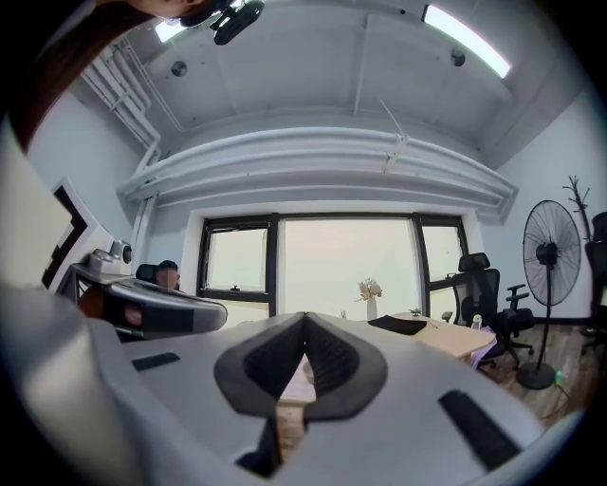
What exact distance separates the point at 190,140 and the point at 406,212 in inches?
125.74

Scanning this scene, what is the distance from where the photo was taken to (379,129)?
4.681 ft

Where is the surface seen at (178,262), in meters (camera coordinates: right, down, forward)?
(-1.332, 0.207, 1.184)

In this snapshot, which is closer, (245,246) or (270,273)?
(270,273)

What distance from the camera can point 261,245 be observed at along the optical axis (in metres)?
1.560

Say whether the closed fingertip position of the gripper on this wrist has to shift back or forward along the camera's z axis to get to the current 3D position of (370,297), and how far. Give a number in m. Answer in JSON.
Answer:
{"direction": "forward", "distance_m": 0.838}

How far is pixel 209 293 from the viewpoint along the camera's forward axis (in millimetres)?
1406

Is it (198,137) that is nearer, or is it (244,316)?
(244,316)

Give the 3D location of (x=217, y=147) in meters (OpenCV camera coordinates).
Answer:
(-0.686, -0.729, 0.872)

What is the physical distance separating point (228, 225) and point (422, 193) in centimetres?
230.7

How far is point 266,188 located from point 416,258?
73.82 inches

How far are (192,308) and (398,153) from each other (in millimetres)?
1385

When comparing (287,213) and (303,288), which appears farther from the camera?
(287,213)

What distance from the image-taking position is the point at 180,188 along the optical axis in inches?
47.78

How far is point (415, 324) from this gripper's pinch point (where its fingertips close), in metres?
1.040

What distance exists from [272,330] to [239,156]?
1.292 metres

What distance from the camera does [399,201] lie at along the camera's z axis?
128.9cm

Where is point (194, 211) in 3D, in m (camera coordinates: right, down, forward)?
(-1.266, -0.354, 1.352)

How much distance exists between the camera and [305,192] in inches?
52.50

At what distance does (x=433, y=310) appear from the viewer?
51.06 inches

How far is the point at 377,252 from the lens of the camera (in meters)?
1.527

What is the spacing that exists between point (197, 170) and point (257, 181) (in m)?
0.594

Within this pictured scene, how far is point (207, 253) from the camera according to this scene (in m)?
1.528

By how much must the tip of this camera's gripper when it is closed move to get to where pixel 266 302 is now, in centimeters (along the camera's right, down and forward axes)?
(-41.0, 55.4, 125.3)

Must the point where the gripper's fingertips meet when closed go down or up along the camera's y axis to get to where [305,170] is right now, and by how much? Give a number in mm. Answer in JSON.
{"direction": "up", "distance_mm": 710}
